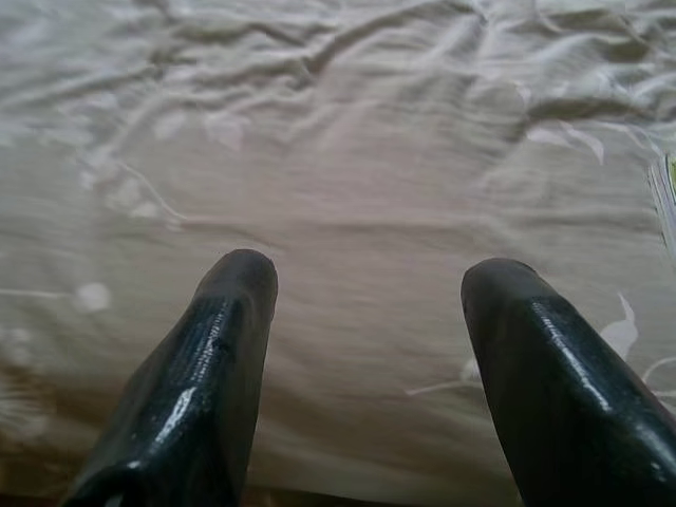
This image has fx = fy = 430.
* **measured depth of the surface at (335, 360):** 24.4 cm
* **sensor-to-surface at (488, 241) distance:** 28.3 cm
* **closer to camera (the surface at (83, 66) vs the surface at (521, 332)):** The surface at (521, 332)
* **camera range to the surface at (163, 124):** 31.8 cm
